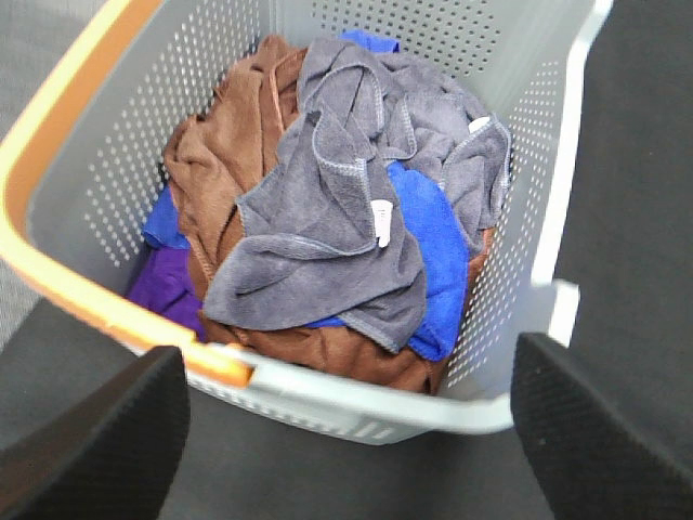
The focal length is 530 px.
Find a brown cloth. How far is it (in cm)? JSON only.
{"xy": [220, 154], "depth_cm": 39.5}
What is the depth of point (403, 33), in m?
0.492
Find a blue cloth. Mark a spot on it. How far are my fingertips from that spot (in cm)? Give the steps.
Where the fingertips would meet: at (344, 376), depth ≈ 12.1 cm
Blue cloth: at (159, 232), depth ≈ 39.2 cm
Forward = object depth - fingertip depth = 39.2 - 12.1 = 27.1 cm
Right of the fingertips ≈ -13.5 cm
Down from the fingertips ≈ -3.5 cm
Straight-line distance = √(forward² + right² + down²) = √(27.1² + (-13.5)² + (-3.5)²) = 30.5 cm
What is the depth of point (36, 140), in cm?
25.4
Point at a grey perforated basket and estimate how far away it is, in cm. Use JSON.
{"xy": [518, 51], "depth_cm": 45.1}
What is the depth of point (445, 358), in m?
0.368
